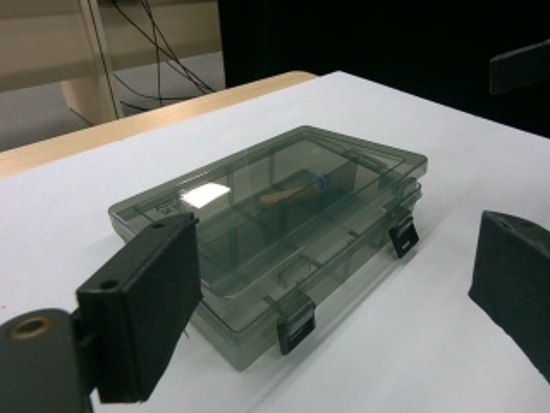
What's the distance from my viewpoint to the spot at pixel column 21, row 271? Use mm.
Looks like 276 millimeters.
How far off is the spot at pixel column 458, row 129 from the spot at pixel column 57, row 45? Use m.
roughly 1.490 meters
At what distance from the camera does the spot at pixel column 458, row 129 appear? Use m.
Close to 0.478 meters.
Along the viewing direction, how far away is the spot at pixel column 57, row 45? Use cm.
It's roughly 143.2 centimeters from the lens.
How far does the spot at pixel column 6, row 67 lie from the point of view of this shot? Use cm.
139.9 centimeters, roughly.
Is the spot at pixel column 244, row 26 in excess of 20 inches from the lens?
yes
